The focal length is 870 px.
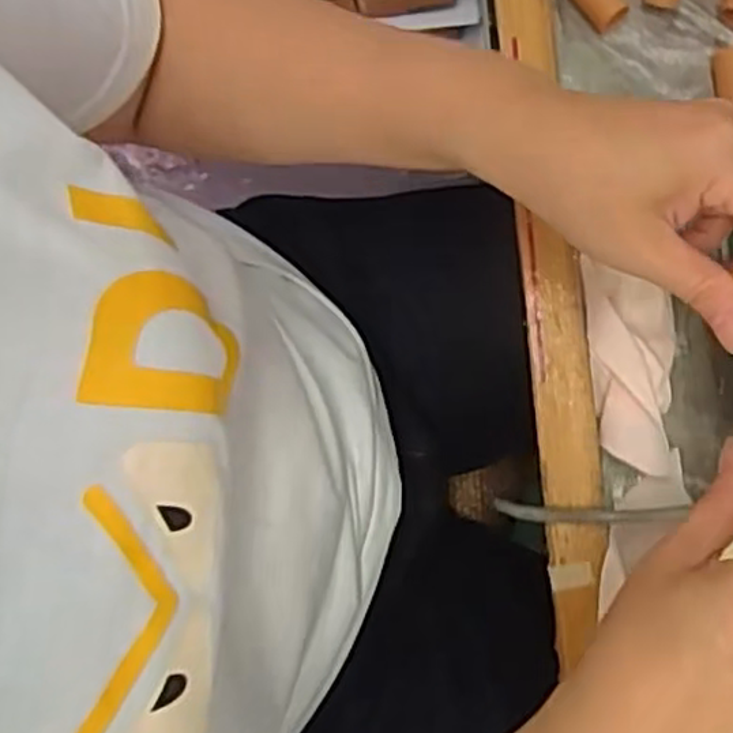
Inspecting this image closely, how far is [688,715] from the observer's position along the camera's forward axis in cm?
27.4

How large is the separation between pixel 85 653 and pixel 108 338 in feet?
0.267

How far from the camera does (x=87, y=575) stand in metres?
0.260

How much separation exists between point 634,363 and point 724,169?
0.141 metres

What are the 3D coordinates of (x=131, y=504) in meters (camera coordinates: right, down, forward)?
(-0.062, 0.036, 0.271)

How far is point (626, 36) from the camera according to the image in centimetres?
43.2

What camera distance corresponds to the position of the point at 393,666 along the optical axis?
556 millimetres

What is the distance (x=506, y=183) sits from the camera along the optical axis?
1.056ft

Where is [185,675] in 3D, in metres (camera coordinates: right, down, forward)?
(-0.048, 0.087, 0.283)

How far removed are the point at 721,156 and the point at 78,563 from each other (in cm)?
22.7

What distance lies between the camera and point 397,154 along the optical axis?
35.1 centimetres

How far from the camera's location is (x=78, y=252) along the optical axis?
0.846 ft

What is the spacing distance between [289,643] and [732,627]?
185mm

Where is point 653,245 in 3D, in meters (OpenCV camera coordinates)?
(0.106, -0.045, 0.305)

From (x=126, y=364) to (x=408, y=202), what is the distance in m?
0.337

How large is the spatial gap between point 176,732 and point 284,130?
21.5 cm

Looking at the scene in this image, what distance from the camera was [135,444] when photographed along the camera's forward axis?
27.0 cm

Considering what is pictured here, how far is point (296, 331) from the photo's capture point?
0.431 m
